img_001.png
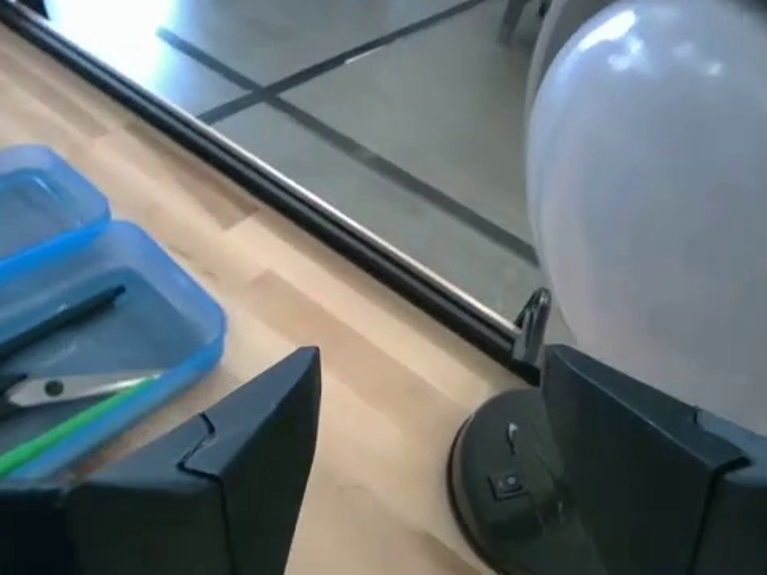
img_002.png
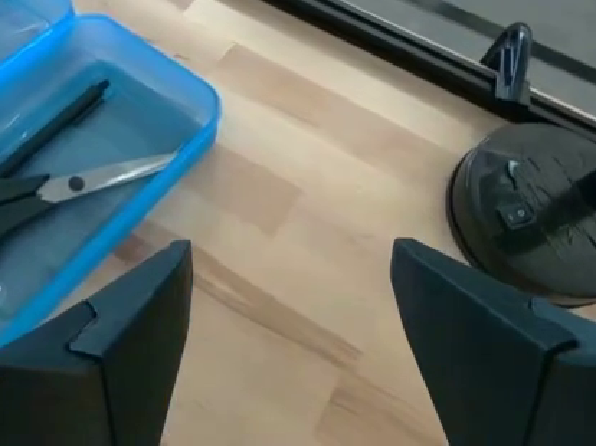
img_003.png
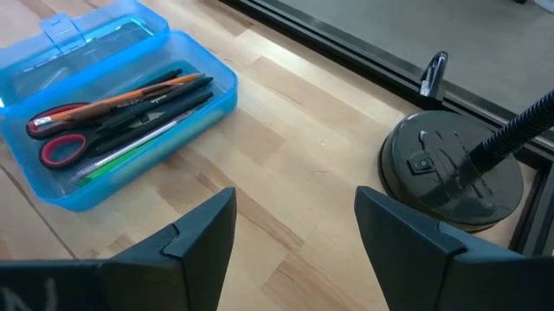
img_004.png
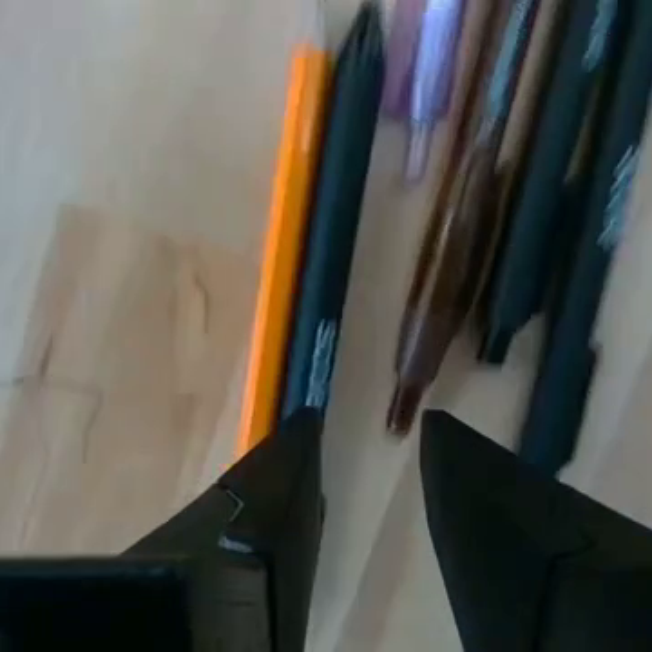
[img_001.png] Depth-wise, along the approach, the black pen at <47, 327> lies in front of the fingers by twenty-two centimetres.
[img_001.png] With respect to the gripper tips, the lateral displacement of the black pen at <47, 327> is twenty-four centimetres to the left.
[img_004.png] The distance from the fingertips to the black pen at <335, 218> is five centimetres.
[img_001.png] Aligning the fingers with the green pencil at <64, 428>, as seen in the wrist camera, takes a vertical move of twelve centimetres down.
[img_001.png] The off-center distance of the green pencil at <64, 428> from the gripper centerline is twenty centimetres to the left.
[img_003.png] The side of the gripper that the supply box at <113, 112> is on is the left.
